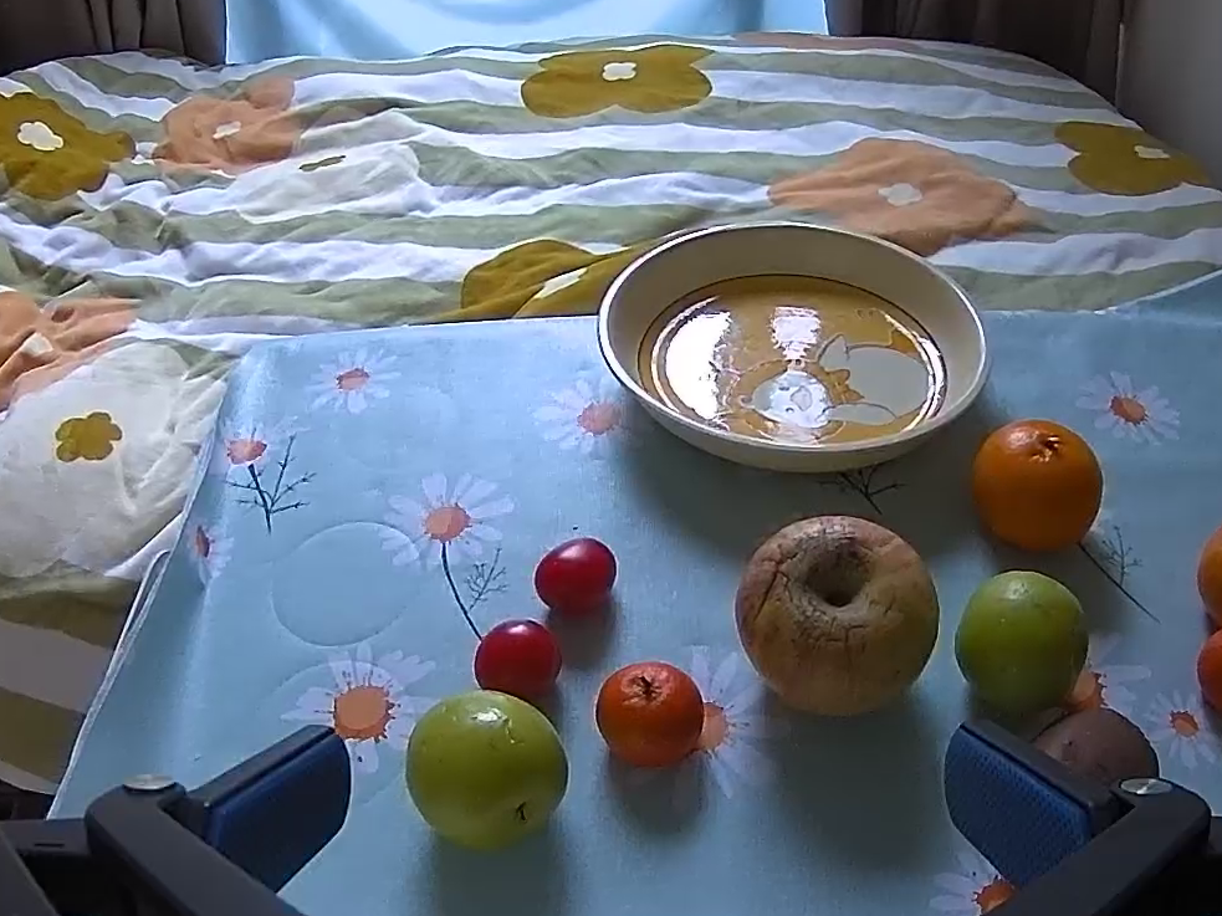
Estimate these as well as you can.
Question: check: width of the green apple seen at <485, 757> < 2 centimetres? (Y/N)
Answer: N.

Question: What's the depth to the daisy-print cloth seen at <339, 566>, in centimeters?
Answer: 40.6 centimetres.

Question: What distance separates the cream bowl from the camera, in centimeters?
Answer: 52.0 centimetres.

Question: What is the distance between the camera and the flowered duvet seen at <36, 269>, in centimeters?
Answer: 95.1 centimetres.

